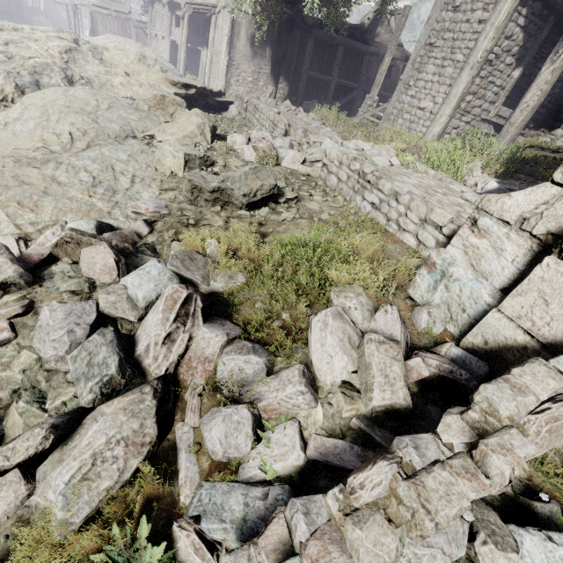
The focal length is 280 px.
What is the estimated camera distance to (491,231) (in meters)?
2.24

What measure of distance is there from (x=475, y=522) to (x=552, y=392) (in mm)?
711

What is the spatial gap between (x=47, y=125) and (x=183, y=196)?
4.19m

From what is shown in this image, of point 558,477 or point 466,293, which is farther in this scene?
point 466,293

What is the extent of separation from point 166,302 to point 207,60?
28.0 m

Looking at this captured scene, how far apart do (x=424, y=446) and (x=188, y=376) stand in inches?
62.1

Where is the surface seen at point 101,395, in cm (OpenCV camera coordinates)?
(-116, 74, 182)

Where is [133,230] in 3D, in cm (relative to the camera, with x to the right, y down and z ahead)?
(-189, -64, 358)

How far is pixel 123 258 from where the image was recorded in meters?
2.76

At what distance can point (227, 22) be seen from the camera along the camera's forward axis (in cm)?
1822

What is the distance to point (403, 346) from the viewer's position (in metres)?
2.18

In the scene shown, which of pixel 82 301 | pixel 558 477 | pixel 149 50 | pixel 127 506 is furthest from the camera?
pixel 149 50

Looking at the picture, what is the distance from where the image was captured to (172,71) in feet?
42.9

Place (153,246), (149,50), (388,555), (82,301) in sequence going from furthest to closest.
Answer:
1. (149,50)
2. (153,246)
3. (82,301)
4. (388,555)

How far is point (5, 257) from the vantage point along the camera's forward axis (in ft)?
8.32

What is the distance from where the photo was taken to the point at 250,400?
6.17 feet

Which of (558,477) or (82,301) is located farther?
(82,301)

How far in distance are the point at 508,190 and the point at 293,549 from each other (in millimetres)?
5981

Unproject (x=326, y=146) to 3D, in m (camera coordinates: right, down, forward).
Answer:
(0.99, -2.95, 6.14)

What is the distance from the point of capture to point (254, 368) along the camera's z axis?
201cm

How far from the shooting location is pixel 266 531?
3.77ft

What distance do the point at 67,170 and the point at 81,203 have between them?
1.01 meters

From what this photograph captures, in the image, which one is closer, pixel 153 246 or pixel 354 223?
pixel 153 246
